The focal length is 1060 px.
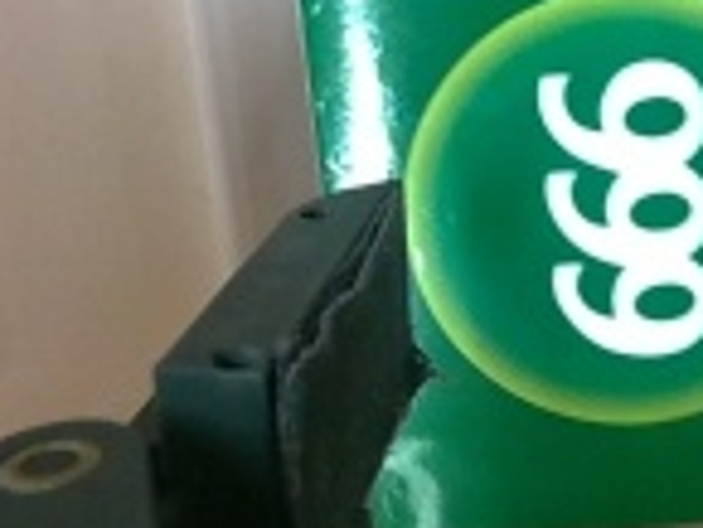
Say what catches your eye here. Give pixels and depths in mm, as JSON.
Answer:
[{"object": "green packet", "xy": [623, 176], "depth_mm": 122}]

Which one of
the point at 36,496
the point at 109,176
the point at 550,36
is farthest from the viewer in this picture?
the point at 109,176

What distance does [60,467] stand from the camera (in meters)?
0.073

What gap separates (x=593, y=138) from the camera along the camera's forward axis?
0.122 meters

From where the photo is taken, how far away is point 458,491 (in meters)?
0.139

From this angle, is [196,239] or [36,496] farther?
[196,239]

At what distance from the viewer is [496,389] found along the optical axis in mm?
133

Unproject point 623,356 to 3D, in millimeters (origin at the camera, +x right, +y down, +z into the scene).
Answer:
(33, 12, 128)

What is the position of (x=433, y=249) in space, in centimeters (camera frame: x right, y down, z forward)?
(1.0, -0.2, 13.0)

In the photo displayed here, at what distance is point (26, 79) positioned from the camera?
0.215 m

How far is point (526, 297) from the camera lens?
0.423ft

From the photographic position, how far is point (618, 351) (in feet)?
0.421

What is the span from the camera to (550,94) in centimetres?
12.1

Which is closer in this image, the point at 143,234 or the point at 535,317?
the point at 535,317

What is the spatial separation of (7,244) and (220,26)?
0.200 ft

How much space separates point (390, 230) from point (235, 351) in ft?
0.083

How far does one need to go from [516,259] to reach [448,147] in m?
0.016

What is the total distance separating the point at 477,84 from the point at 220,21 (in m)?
0.092
